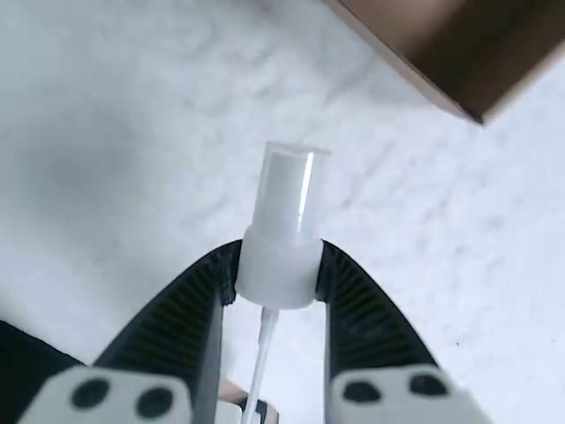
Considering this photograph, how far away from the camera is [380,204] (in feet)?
0.73

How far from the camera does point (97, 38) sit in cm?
18.7

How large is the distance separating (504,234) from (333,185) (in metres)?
0.10

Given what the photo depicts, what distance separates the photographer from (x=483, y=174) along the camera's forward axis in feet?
0.71

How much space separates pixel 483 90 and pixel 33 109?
8.56 inches

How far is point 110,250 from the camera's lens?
0.23m

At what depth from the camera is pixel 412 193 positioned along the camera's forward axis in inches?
8.64

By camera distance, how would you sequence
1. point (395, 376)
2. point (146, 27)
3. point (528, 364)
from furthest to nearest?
point (528, 364), point (146, 27), point (395, 376)

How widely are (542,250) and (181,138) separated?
0.700 ft

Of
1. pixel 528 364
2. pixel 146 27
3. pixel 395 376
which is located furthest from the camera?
pixel 528 364

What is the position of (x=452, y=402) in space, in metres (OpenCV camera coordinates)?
(0.030, 0.035, 0.073)

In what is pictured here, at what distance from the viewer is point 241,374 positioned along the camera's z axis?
10.41 inches

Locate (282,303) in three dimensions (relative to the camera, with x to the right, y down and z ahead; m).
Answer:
(-0.002, 0.028, 0.121)

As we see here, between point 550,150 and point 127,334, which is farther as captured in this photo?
point 550,150

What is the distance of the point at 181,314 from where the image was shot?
3.91 inches

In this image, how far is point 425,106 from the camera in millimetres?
202

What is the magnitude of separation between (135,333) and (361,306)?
0.06m

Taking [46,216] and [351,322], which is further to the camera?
[46,216]

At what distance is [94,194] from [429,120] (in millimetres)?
184

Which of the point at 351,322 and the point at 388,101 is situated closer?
the point at 351,322

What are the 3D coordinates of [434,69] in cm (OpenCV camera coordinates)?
(7.3, -7.2, 20.2)

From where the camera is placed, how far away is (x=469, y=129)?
0.21 metres

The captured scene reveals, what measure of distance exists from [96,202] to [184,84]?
85 millimetres
